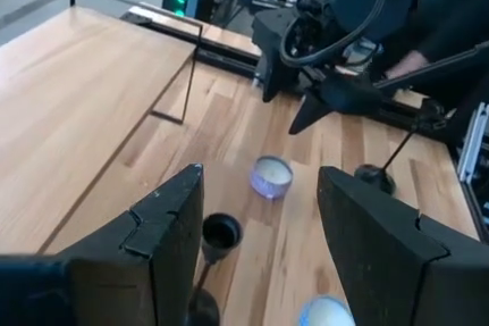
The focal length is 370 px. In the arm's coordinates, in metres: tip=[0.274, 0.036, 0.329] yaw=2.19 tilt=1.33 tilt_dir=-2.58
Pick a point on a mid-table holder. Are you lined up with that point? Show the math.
Mid-table holder: pixel (221, 233)
Going straight down, the gripper lands: below the picture
Gap right in the picture ≈ 0.020 m
Gap up in the picture ≈ 0.112 m
Picture right, in the arm's axes = (cos(yaw), sin(yaw)) = (cos(2.19), sin(2.19)) = (-0.580, 0.814)
Picture up, in the arm's axes = (-sin(yaw), cos(yaw)) = (-0.814, -0.580)
Move = gap right × picture right + gap up × picture up = 0.020 × (-0.580, 0.814) + 0.112 × (-0.814, -0.580) = (-0.103, -0.049) m
Target = tip + move = (0.274, 0.036) + (-0.103, -0.049) = (0.171, -0.013) m
Length of the move = √((-0.103)² + (-0.049)²) = 0.114 m
Lined up (within 0.02 m)? 0.114 ≥ 0.02, so no
